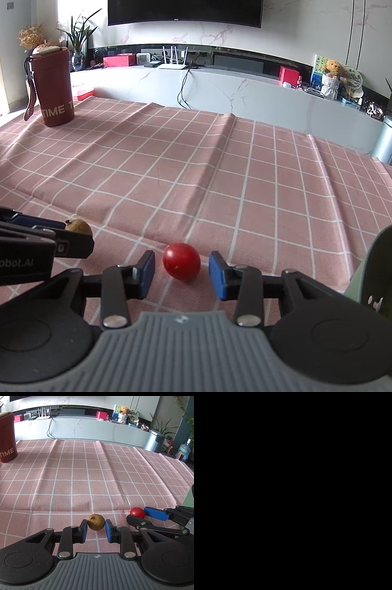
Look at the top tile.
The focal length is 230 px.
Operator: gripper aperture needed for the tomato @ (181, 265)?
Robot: 2.9 centimeters
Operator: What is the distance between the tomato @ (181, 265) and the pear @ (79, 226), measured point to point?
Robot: 8.0 centimeters
